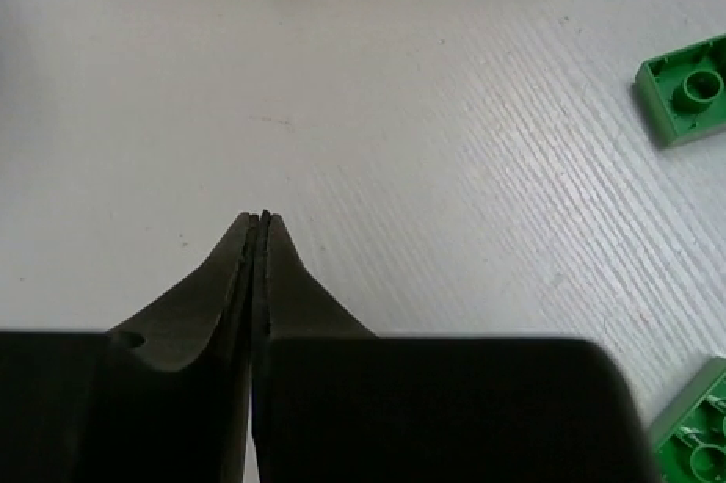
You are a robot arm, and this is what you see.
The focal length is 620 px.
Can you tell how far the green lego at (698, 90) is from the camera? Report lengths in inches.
about 9.3 inches

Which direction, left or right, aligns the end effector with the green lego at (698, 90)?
right

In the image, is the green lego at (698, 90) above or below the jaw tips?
above

